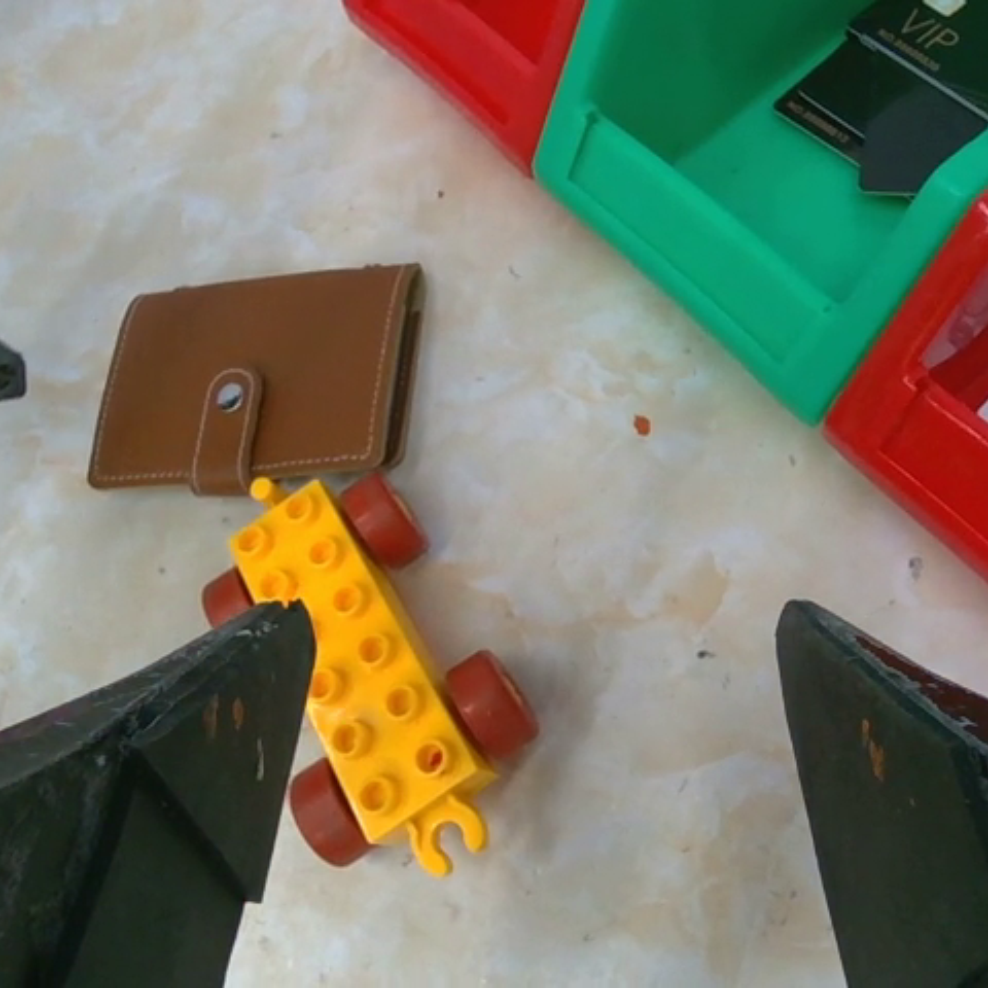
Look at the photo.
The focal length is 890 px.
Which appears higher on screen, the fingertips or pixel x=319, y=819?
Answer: the fingertips
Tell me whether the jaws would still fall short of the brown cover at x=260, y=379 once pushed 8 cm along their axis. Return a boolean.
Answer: true
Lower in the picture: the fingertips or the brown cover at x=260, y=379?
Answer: the fingertips
